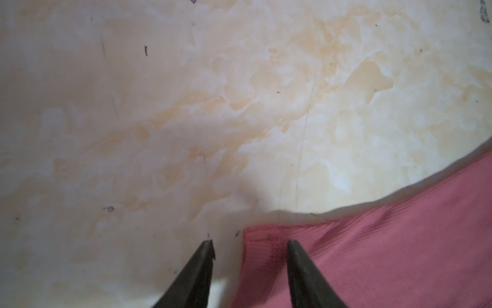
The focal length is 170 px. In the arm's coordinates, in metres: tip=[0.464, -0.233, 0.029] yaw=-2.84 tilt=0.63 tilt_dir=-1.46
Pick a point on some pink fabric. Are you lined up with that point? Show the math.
Pink fabric: pixel (409, 253)
Spot straight below the gripper: (243, 242)
Gap right in the image: about 0.122 m
Gap up in the image: about -0.014 m
Image right, in the arm's axes = (cos(yaw), sin(yaw)) = (cos(-2.84), sin(-2.84)) = (-0.955, -0.297)
Image up, in the arm's axes = (-sin(yaw), cos(yaw)) = (0.297, -0.955)
Move = gap right * image right + gap up * image up = 0.122 * (-0.955, -0.297) + (-0.014) * (0.297, -0.955) = (-0.121, -0.023) m
Goal = tip + move = (0.464, -0.233) + (-0.121, -0.023) = (0.343, -0.256) m
Distance to move = sqrt((-0.121)^2 + (-0.023)^2) = 0.123 m
Lined up (within 0.02 m)? 0.123 >= 0.02, so no
